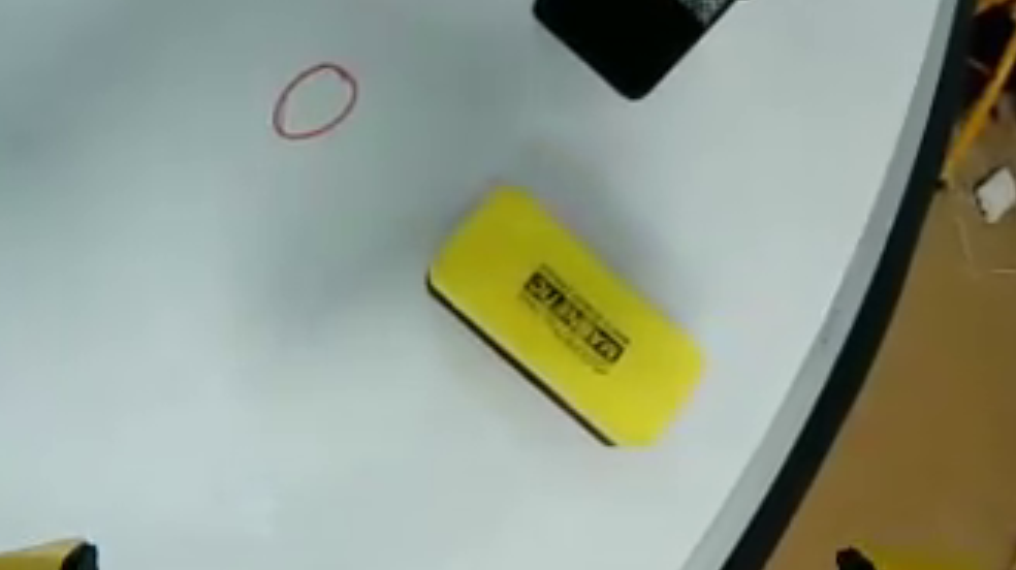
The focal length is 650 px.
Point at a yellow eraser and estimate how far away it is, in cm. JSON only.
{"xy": [525, 283], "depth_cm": 24.3}
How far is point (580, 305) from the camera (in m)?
0.245
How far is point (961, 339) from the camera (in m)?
1.295
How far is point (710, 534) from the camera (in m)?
0.260
